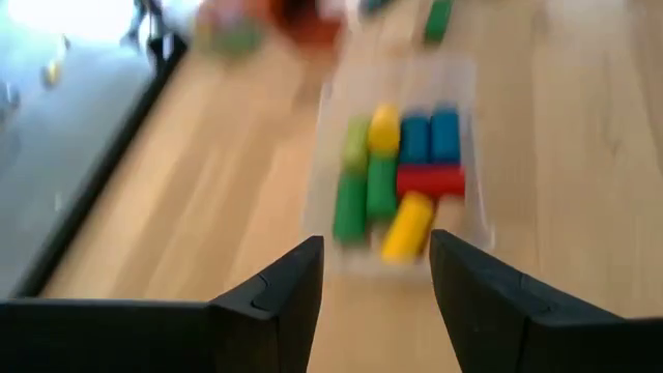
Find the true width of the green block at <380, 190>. 2.6 centimetres.
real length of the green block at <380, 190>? 6.2 centimetres.
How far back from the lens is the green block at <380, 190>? 31.2 centimetres.
